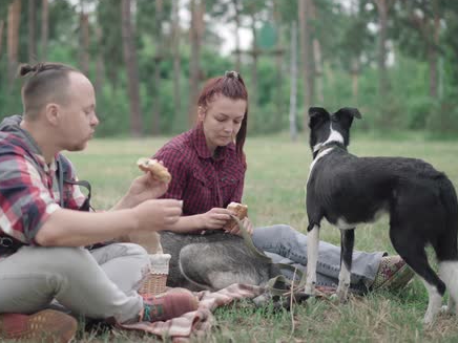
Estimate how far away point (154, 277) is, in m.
3.816
